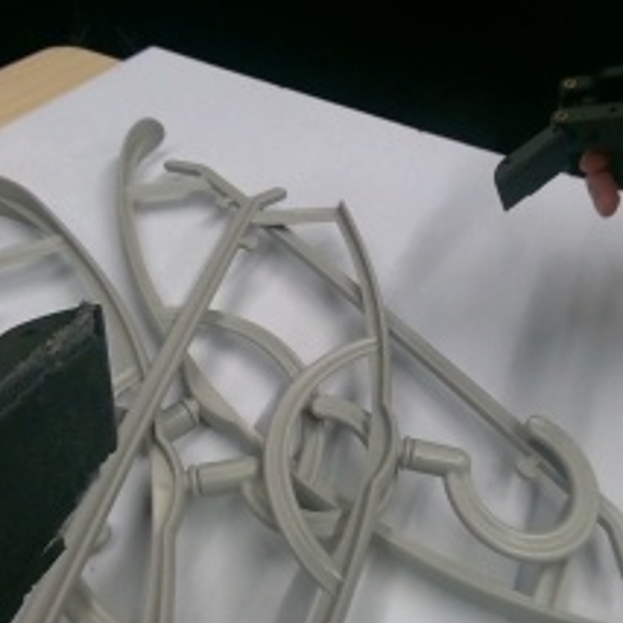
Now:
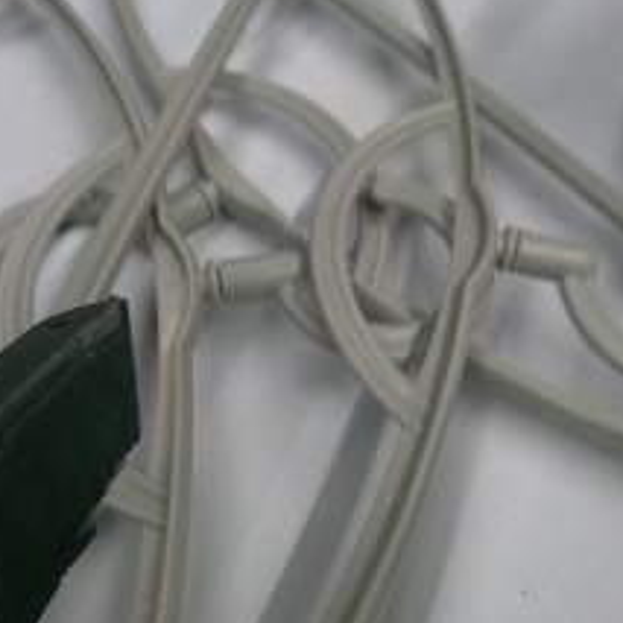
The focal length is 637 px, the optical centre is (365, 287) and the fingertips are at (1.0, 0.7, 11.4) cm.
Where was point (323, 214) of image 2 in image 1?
[275, 423]
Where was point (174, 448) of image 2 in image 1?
[160, 610]
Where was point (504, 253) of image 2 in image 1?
[403, 456]
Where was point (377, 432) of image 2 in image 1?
[311, 597]
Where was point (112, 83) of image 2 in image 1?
[125, 324]
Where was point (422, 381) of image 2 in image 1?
[338, 555]
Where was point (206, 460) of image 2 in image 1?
[183, 619]
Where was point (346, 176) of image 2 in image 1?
[295, 394]
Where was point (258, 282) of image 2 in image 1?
[226, 480]
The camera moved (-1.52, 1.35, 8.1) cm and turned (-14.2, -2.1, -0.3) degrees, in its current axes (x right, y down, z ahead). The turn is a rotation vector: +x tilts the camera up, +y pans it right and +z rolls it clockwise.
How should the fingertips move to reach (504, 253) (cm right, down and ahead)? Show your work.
In image 1: (403, 456)
Lens distortion: small
Corrected for the turn = (403, 456) rotated by (14.2, 2.1, 0.3) degrees = (424, 295)
Parallax in x = 424 - 504 = -80 px
Pixels from centre = 424 - 365 = 59 px
Depth = (focal length · move right - pixels from centre · move ahead) / parallax = (637 · (-1.52) - 59 · 8.1) / (-80) = (-968.24 - 477.9) / (-80) = -1446.14 / (-80) = 18.1 cm
Right of the camera = (x - centre x) · depth / focal length = (504 - 365) · 18.1 / 637 = 3.9 cm
Down from the camera = (y - centre y) · depth / focal length = (253 - 287) · 18.1 / 637 = -1.0 cm
From the fingertips = (right, down, depth) - fingertips = (3.9, -1.0, 18.1) - (1.0, 0.7, 11.4) = (2.9, -1.7, 6.7) cm
Would the fingertips close on that exact spot? no
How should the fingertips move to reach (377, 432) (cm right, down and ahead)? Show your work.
In image 1: (311, 597)
Lens distortion: small
Corrected for the turn = (311, 597) rotated by (14.2, 2.1, 0.3) degrees = (337, 419)
Parallax in x = 337 - 377 = -40 px
Pixels from centre = 337 - 365 = -28 px
Depth = (focal length · move right - pixels from centre · move ahead) / parallax = (637 · (-1.52) - (-28) · 8.1) / (-40) = (-968.24 - (-226.8)) / (-40) = -741.44 / (-40) = 18.5 cm
Right of the camera = (x - centre x) · depth / focal length = (377 - 365) · 18.5 / 637 = 0.3 cm
Down from the camera = (y - centre y) · depth / focal length = (432 - 287) · 18.5 / 637 = 4.2 cm
From the fingertips = (right, down, depth) - fingertips = (0.3, 4.2, 18.5) - (1.0, 0.7, 11.4) = (-0.7, 3.5, 7.1) cm
Would the fingertips close on that exact spot? no
